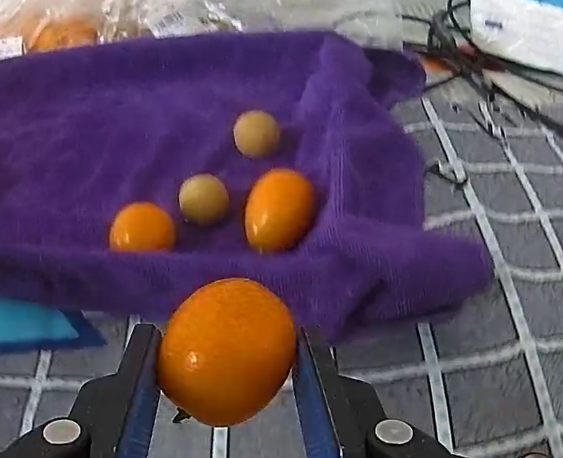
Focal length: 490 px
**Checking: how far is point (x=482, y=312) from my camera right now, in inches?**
Approximately 7.8 inches

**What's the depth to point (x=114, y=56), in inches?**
Approximately 13.4 inches

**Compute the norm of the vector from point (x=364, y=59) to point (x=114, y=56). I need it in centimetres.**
Approximately 18.5 centimetres

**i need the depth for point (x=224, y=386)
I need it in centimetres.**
Approximately 10.2 centimetres

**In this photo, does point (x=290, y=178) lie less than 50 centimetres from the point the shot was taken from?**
Yes

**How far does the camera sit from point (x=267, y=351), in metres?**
Approximately 0.106 metres

